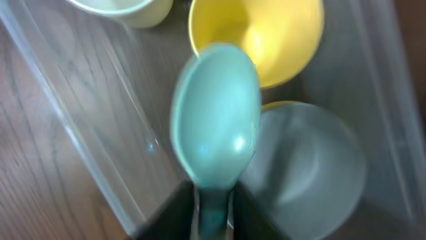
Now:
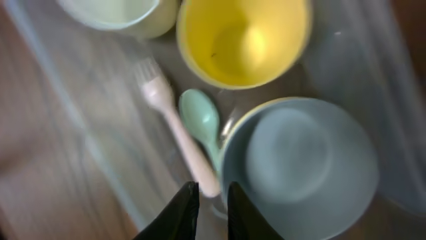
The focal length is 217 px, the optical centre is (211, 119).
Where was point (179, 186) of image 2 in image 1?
[165, 185]
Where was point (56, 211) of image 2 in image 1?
[24, 212]
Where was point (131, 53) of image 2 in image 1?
[119, 42]
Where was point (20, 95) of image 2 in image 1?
out of view
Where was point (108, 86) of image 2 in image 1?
[91, 76]
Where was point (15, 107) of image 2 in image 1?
out of view
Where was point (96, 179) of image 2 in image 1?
[73, 177]
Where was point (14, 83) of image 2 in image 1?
out of view
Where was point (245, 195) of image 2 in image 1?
on the gripper
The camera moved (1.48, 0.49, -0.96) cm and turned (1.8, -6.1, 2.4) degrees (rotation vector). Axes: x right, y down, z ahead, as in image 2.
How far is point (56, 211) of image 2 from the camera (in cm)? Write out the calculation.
In image 1: (24, 212)
Lens distortion: small
Without the rotation = (24, 212) rotated by (-1.8, 6.1, -2.4) degrees = (63, 219)
Shift in y = 219 - 211 = 8 px, too small to triangulate
Depth by eye ≈ 25.0 cm
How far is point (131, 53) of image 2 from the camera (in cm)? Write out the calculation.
In image 1: (119, 42)
Lens distortion: small
Without the rotation = (119, 42) rotated by (-1.8, 6.1, -2.4) degrees = (143, 56)
Shift in x = 143 - 131 = 12 px
Pixels from centre = 143 - 211 = -68 px
Depth = (focal length * move right - pixels from centre * move ahead) / shift = (217 * 1.48 - (-68) * (-0.96)) / 12 = (321.16 - 65.28) / 12 = 255.88 / 12 = 21.3 cm
